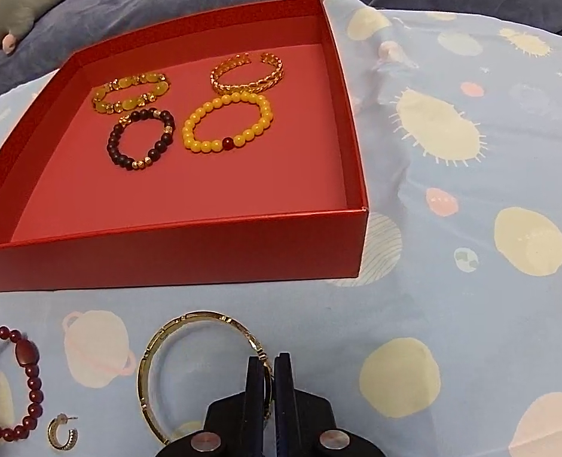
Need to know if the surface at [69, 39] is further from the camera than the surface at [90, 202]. yep
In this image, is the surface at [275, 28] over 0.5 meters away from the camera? nope
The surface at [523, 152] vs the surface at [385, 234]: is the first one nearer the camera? nope
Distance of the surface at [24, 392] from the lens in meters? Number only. 0.154
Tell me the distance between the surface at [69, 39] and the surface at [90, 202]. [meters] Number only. 0.808
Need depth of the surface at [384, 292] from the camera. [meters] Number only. 0.163
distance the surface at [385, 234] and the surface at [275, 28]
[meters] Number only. 0.222
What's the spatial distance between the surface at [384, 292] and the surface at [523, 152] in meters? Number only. 0.148
